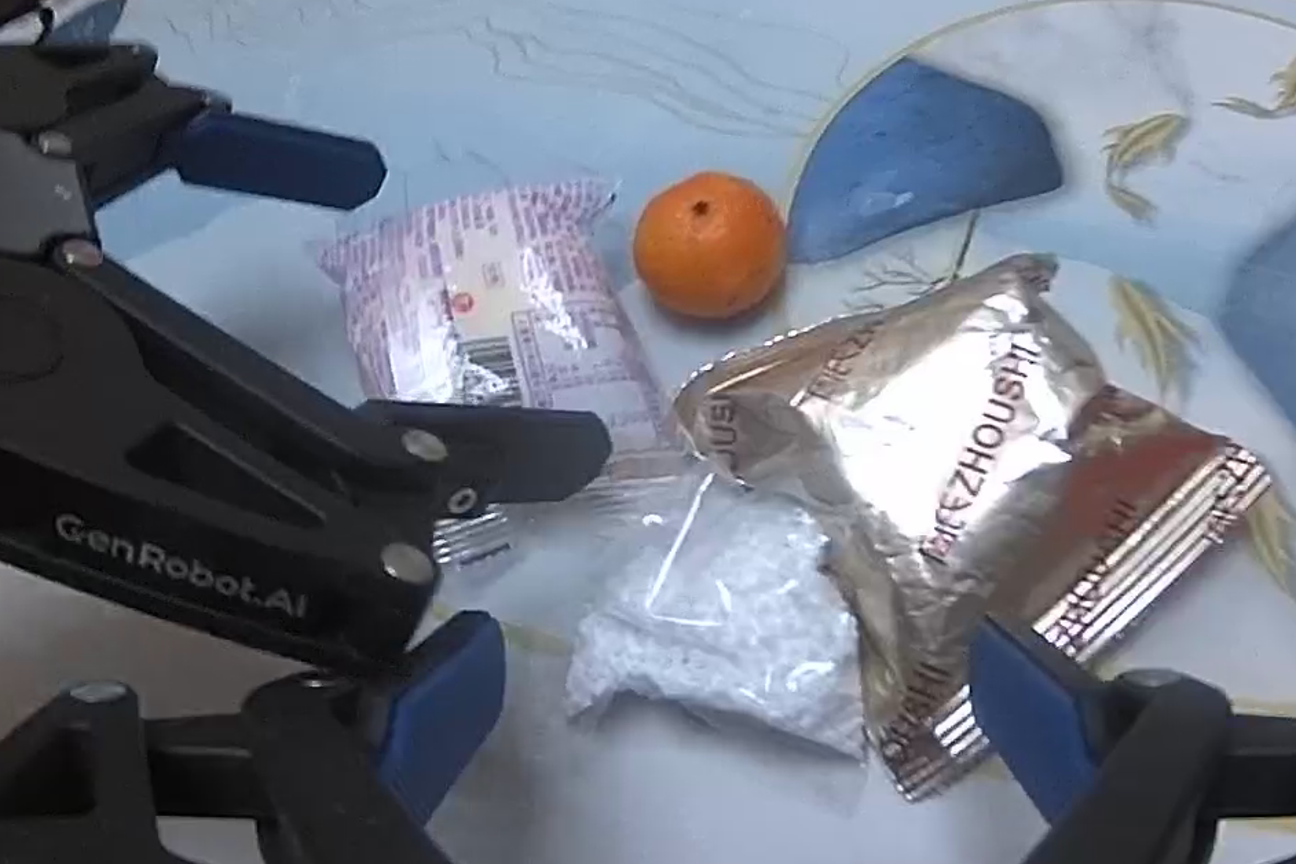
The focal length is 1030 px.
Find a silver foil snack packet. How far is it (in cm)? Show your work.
Position in the image: (973, 467)
Edges: (892, 309), (1096, 653)
Size in pixels = sqrt((1096 - 892)^2 + (653 - 309)^2) = 400 px
True size: about 8.3 cm
Depth = focal length * true size / size in pixels = 1030 * 8.3 / 400 = 21.4 cm
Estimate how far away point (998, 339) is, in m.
0.20
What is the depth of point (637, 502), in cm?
21.1
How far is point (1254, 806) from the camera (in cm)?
7.9
